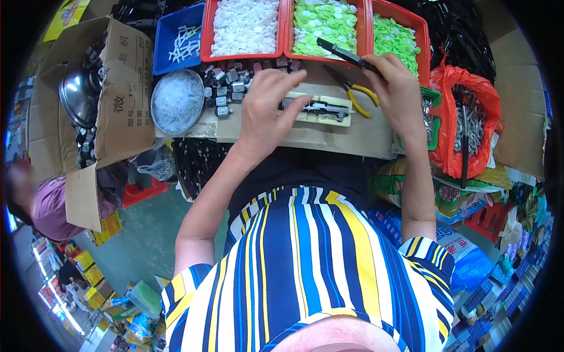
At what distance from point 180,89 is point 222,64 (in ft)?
0.321

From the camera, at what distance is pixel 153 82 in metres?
0.294

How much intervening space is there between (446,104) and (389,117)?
0.196 meters

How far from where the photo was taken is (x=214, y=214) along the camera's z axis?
0.271 m

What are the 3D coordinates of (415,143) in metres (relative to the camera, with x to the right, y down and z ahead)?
(0.184, -0.038, 0.199)

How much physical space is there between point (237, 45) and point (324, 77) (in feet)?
0.556

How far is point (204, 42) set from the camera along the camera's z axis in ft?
0.756

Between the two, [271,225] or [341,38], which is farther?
[341,38]

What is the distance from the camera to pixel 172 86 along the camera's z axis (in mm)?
282

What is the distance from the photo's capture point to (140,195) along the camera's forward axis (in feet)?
2.636

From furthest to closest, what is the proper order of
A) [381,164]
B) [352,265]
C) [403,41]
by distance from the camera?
[381,164] → [403,41] → [352,265]

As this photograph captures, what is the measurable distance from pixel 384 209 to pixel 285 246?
1.036 m

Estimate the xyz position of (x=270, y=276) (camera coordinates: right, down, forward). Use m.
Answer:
(-0.013, 0.110, 0.165)

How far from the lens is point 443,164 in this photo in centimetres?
28.3

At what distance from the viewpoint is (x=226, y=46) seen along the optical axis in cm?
25.3

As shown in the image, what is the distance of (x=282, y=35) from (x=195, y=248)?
1.222 feet

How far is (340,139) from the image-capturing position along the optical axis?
321 millimetres

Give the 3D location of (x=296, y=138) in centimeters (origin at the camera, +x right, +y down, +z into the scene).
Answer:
(2.4, -6.0, 32.9)

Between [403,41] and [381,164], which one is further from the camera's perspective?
[381,164]

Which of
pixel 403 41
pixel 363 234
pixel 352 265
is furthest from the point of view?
pixel 403 41

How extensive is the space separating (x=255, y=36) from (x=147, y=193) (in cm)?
110.4

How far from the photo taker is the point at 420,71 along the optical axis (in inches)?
9.48
